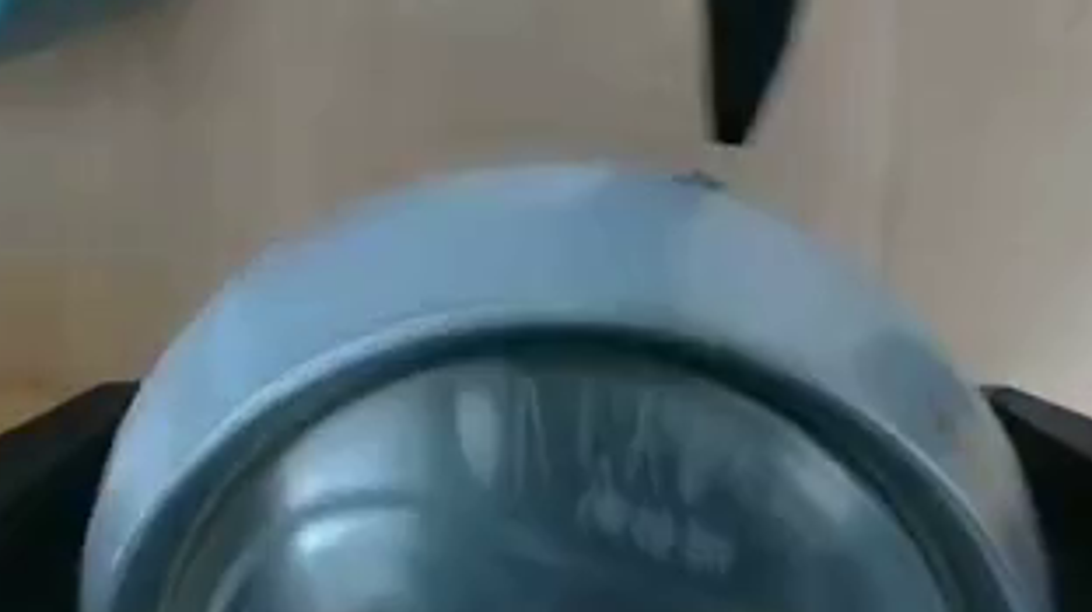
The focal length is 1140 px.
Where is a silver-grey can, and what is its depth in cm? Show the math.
Position in the image: (561, 554)
Opposite edges: (99, 510), (1027, 510)
Span in the image = 1027 - 99 = 928 px
Actual span ≈ 6.6 cm
Depth = focal length × actual span / span in the image = 1140 × 6.6 / 928 = 8.1 cm
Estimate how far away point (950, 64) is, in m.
0.179
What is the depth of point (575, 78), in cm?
18.3
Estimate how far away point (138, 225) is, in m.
0.191
